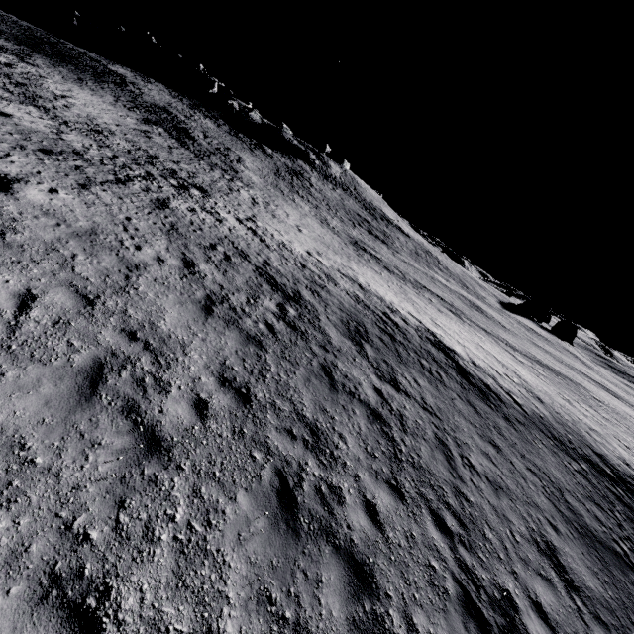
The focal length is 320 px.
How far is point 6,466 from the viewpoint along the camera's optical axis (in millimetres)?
4195

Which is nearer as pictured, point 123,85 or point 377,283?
point 377,283

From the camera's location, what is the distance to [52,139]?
1538 centimetres

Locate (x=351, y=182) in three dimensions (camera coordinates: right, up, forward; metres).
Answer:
(8.59, 33.74, 79.69)

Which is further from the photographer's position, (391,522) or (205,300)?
(205,300)

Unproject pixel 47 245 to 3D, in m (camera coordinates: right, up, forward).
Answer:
(-6.83, 1.82, 8.02)

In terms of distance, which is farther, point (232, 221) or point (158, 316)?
point (232, 221)

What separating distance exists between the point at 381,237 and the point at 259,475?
175 feet

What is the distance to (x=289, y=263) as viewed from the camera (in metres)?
17.1

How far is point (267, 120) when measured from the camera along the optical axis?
78.9 m

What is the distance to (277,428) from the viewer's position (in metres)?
7.00

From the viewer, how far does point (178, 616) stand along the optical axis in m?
3.92

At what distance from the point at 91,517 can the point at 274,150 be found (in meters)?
70.4

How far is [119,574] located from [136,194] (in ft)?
47.9

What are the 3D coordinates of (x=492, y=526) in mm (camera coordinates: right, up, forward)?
(4368, -5205, 7875)

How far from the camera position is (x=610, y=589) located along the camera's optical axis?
8.06 metres

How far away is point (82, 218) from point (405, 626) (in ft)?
42.2

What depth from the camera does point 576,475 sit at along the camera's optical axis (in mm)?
12094

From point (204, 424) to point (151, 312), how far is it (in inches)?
135

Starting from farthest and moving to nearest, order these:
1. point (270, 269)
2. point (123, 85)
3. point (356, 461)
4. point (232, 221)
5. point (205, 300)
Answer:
point (123, 85), point (232, 221), point (270, 269), point (205, 300), point (356, 461)

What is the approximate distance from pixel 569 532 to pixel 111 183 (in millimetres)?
20744

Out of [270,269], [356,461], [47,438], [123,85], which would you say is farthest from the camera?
[123,85]

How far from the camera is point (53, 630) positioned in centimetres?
337
